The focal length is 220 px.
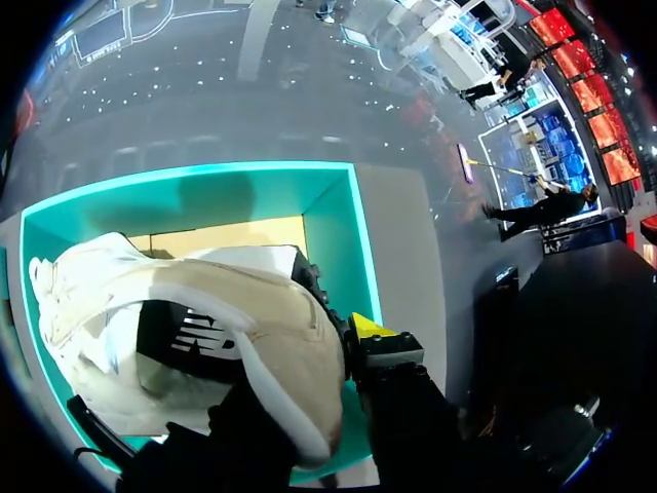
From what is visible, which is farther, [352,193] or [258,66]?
[258,66]

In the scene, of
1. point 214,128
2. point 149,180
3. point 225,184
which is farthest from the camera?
point 214,128

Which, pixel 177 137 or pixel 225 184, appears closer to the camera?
pixel 225 184

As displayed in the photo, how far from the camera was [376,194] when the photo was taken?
0.370 metres

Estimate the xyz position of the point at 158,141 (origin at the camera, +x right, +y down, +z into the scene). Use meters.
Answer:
(-0.266, -0.145, 0.228)

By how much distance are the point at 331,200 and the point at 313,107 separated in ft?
0.839

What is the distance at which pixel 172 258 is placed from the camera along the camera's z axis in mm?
216

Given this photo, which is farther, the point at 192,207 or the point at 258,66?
the point at 258,66

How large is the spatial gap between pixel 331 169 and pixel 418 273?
29.5 centimetres

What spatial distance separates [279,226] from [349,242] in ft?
0.413

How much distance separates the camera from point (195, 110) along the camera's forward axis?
25.8cm

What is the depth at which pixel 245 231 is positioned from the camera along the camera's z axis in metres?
0.261

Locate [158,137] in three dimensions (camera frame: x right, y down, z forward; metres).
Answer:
(-0.269, -0.153, 0.228)

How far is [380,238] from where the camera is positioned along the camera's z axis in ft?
1.176

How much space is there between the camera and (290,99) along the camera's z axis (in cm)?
33.9

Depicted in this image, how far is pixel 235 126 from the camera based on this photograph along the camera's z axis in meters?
0.286

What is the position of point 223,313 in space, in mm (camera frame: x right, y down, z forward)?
(-37, 26, 63)

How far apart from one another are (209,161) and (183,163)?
0.042 metres

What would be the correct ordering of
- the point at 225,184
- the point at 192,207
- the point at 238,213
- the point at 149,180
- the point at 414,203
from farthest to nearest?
the point at 414,203 → the point at 238,213 → the point at 192,207 → the point at 225,184 → the point at 149,180

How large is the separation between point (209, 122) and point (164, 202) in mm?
198

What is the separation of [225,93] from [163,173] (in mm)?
272

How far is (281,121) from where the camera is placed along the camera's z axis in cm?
32.3

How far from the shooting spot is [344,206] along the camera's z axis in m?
0.191
